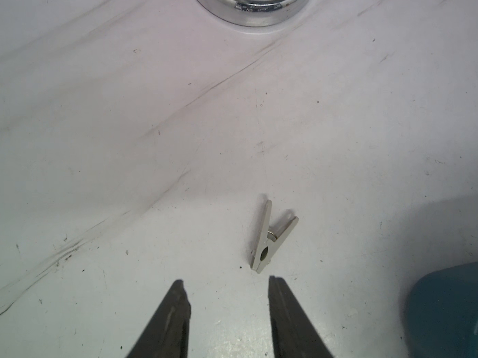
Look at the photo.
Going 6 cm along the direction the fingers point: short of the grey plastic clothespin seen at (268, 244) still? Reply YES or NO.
YES
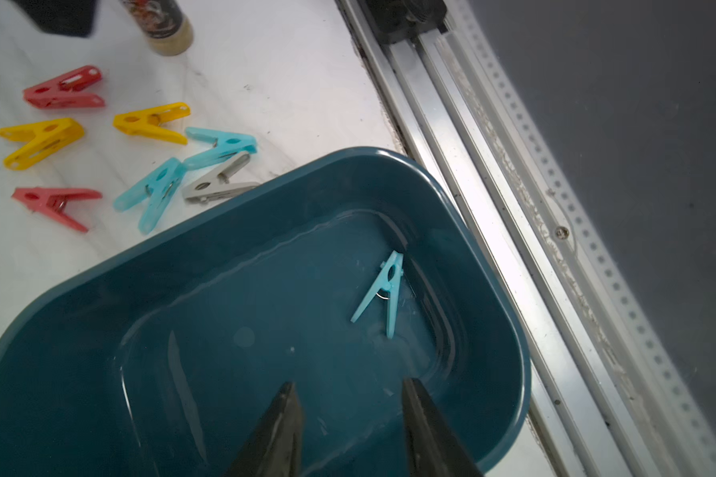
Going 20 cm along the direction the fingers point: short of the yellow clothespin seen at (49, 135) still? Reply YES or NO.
NO
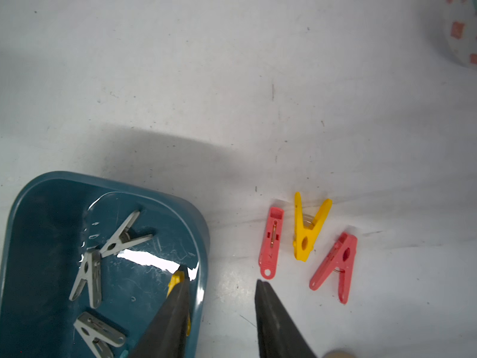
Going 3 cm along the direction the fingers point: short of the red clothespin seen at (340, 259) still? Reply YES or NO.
YES
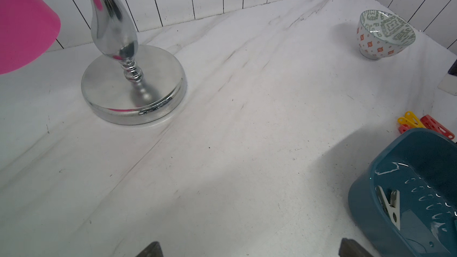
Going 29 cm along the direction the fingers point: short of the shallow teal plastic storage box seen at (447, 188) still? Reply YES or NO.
NO
